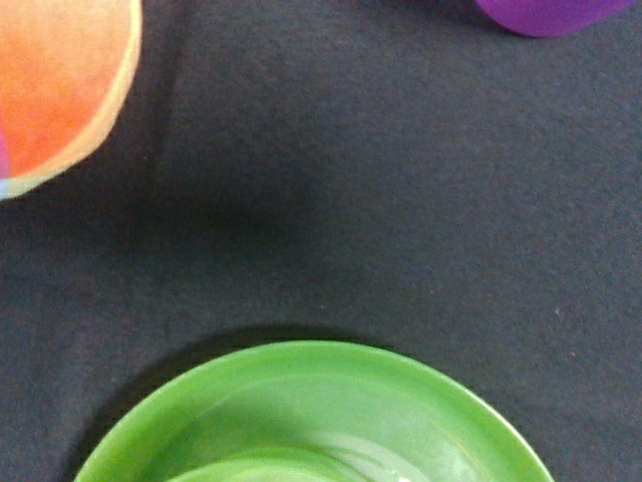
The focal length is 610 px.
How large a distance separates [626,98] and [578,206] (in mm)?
42

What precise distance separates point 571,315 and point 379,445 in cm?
8.4

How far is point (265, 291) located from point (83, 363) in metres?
0.072

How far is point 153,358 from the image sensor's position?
0.747 ft

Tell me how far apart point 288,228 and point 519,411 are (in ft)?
0.352

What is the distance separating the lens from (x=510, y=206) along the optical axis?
0.733 ft

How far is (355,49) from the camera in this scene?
0.225 meters

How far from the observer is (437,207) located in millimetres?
224

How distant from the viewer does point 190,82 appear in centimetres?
22.7

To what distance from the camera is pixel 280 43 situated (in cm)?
22.6

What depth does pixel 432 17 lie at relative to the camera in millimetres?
224

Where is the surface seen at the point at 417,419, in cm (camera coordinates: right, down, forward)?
(3.4, 6.3, 21.7)

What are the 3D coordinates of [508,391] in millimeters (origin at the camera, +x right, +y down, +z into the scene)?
(68, 54, 224)

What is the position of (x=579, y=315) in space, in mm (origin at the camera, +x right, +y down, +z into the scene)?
(93, 27, 223)

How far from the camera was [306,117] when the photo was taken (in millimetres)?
226

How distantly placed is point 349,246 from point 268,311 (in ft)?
0.127

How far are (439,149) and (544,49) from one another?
0.168 feet

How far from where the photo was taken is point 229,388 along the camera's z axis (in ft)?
0.711
